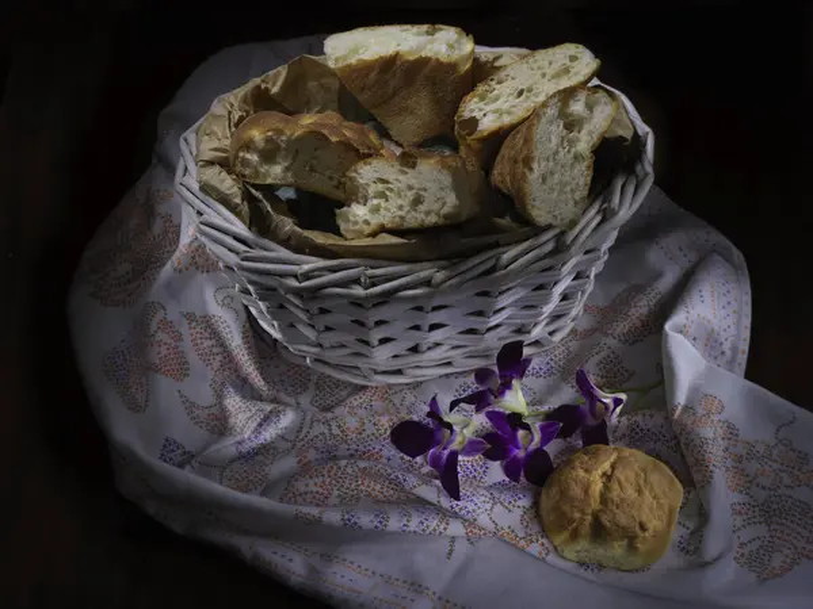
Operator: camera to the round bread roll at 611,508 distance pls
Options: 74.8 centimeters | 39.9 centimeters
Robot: 74.8 centimeters
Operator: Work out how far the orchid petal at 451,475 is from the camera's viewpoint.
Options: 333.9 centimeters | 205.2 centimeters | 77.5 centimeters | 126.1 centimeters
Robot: 77.5 centimeters
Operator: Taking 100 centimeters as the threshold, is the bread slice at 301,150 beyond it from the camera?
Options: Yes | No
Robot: No
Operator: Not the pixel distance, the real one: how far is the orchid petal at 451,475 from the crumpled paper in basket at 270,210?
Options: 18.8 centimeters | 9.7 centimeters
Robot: 18.8 centimeters
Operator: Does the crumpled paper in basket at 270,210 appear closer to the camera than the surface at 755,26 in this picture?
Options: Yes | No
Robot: Yes
